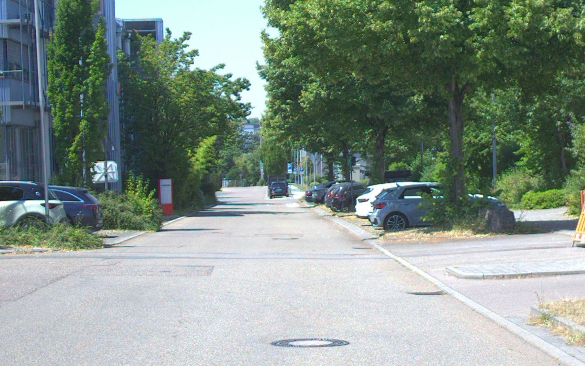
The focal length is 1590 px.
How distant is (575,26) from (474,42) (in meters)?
2.59

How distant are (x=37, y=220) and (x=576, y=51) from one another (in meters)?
14.3

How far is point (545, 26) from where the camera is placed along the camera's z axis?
127ft

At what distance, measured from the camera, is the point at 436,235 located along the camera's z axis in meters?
41.2

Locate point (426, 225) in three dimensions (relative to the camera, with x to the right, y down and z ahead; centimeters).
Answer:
(384, 120, 4552)

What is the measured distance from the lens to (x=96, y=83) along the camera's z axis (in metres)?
53.6

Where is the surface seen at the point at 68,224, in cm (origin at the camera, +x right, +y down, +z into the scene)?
(-560, 104, 4006)

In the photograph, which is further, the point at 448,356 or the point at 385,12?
the point at 385,12

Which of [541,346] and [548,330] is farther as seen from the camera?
[548,330]

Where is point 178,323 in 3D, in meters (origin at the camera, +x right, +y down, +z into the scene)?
(-1.35, 1.65, 18.83)

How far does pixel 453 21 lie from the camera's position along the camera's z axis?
126 ft

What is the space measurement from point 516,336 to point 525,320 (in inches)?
55.5

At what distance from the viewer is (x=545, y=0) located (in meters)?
37.9

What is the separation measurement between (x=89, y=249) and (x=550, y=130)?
2639 centimetres

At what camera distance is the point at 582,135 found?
6033 cm

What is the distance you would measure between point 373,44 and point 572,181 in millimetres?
21013

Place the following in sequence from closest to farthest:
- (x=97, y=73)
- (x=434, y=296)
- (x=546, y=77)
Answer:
(x=434, y=296)
(x=546, y=77)
(x=97, y=73)

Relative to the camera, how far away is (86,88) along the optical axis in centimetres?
5333

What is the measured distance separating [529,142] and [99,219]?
1278 inches

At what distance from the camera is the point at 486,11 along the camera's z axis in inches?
1571

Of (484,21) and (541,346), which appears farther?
(484,21)

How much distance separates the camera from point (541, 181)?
63047 mm

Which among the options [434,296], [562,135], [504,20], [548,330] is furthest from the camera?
[562,135]
